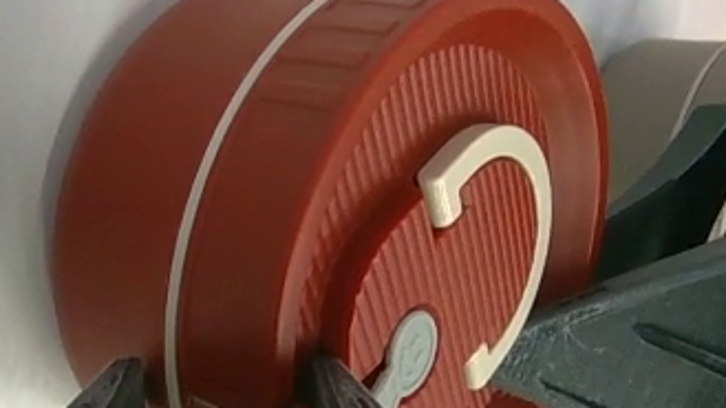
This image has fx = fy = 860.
What distance is the lunch box at <268, 177> from the robot's fingertips? Answer: The lunch box at <268, 177> is 3.8 centimeters away.
